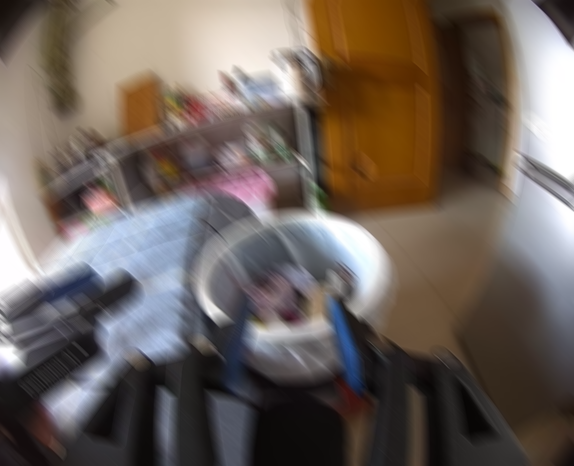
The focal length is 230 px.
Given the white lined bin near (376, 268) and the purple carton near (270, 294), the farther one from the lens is the purple carton.
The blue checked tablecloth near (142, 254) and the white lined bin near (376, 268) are 14.5 in apart.
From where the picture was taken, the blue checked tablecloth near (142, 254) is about 13.5 in away.
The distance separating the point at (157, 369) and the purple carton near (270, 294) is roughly 10.7 in.
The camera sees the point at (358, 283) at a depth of 12.0 in.
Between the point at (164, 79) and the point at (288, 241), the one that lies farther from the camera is the point at (164, 79).
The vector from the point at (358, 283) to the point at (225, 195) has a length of 16.9 in.
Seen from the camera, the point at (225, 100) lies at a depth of 45.6 in.
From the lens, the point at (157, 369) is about 2.5 in away.
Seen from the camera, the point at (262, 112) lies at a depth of 44.6 in.
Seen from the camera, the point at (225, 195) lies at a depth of 23.5 in.
